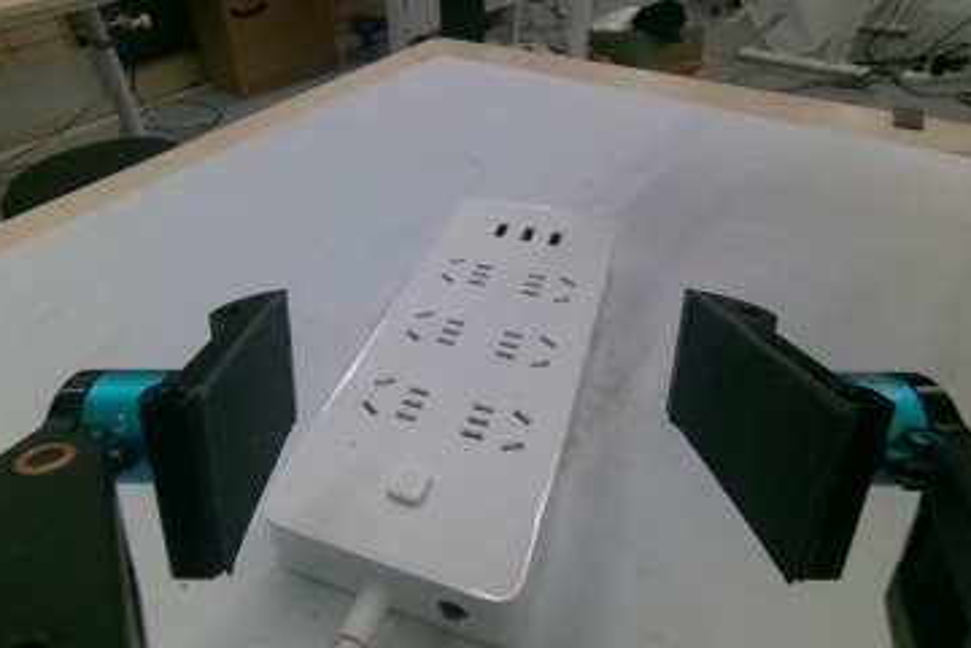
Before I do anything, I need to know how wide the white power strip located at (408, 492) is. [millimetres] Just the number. 84
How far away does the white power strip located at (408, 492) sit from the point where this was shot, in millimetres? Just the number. 185
